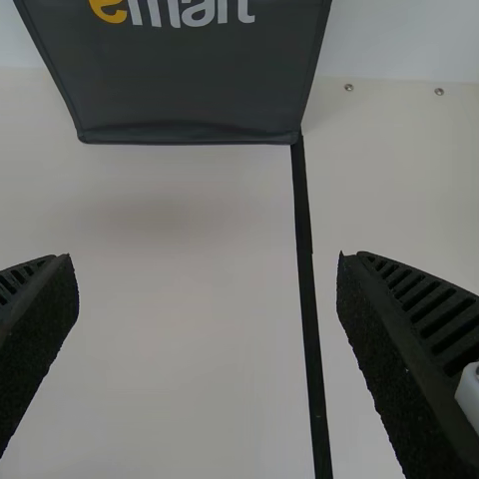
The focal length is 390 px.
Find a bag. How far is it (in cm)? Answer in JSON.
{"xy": [149, 72], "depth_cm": 41.4}
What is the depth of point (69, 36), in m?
0.38
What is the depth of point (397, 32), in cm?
52.9
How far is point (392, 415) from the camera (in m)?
0.08
